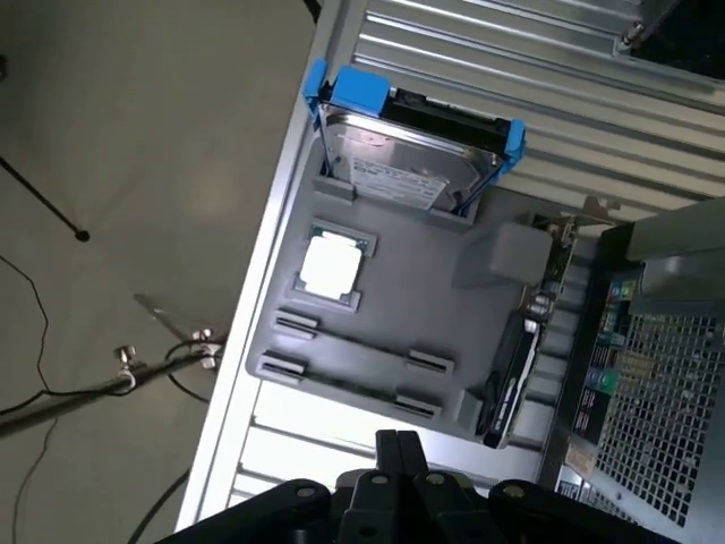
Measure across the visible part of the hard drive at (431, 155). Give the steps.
Real span ≈ 10.7 cm
Endpoints: (315, 117), (499, 177)
Span in pixels = √((499 − 315)² + (177 − 117)²) = 194 px
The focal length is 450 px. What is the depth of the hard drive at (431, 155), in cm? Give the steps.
Depth = focal length × real span / span in pixels = 450 × 10.7 / 194 = 24.8 cm
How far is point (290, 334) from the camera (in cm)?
36.1
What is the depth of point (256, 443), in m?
0.368
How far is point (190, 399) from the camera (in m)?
1.196
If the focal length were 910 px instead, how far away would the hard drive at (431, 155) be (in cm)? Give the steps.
Depth = focal length × real span / span in pixels = 910 × 10.7 / 194 = 50.2 cm
